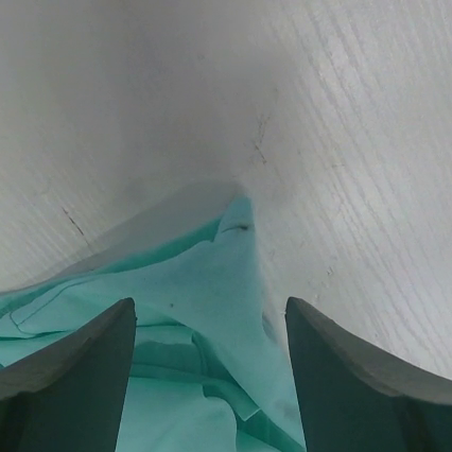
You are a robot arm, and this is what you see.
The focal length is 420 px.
So how far away from us is the teal cloth seen at (210,437) in this picture? Answer in a sentence.
I'd say 198 millimetres.
